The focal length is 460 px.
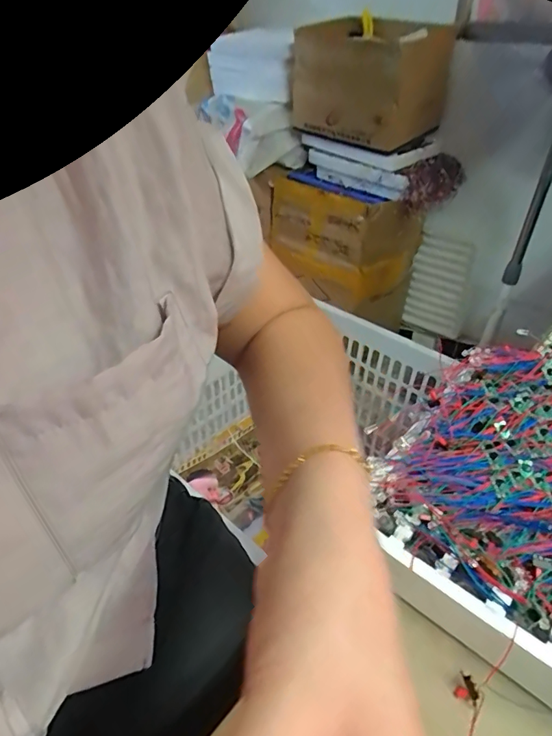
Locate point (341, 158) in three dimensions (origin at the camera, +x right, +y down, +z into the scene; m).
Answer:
(0.202, -0.651, 1.433)

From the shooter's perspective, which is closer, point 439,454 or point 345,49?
point 439,454

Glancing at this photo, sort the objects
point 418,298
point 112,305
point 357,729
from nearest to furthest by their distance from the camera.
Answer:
point 357,729
point 112,305
point 418,298

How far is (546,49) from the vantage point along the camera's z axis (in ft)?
3.417

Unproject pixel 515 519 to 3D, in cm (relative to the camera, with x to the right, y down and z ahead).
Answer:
(15.6, 9.9, 30.1)

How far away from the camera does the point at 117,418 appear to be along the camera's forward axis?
188 mm

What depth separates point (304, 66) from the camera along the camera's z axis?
1345mm

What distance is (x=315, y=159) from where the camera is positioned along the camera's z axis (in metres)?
1.492

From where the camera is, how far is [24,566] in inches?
7.21

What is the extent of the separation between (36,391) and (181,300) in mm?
81

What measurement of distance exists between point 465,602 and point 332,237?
4.162 feet

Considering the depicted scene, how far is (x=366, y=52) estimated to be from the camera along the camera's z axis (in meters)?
1.274

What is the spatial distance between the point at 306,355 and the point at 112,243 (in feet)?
0.441

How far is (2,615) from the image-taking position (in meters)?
0.182

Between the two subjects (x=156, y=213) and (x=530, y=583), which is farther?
(x=530, y=583)

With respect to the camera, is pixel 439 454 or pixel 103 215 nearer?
pixel 103 215

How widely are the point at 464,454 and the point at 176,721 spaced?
11.37 inches

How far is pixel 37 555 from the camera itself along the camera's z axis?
187 mm

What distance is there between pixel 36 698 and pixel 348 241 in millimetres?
1304

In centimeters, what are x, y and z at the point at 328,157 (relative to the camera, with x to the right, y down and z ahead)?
(16.4, -66.2, 145.3)

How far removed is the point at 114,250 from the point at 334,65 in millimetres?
1404

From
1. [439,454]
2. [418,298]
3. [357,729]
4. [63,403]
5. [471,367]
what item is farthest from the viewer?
[418,298]

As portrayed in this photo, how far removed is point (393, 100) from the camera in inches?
49.33
